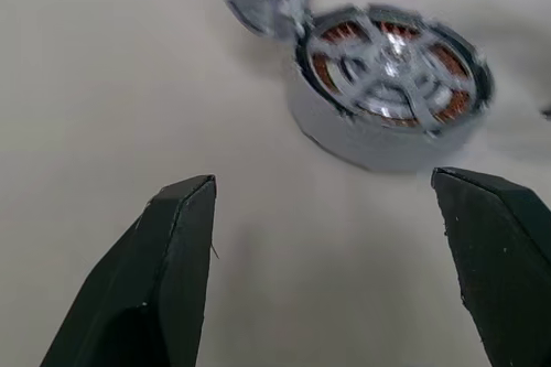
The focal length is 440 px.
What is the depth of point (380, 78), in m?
0.18
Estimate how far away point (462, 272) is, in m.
0.09
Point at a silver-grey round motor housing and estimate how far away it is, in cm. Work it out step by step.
Pixel: (391, 92)
Edge pixels: (295, 50), (475, 127)
Apparent span = √((475 - 295)² + (127 - 50)²) = 196 px
True span ≈ 8.1 cm
Depth = focal length × true span / apparent span = 440 × 8.1 / 196 = 18.2 cm
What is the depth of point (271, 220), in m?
0.15
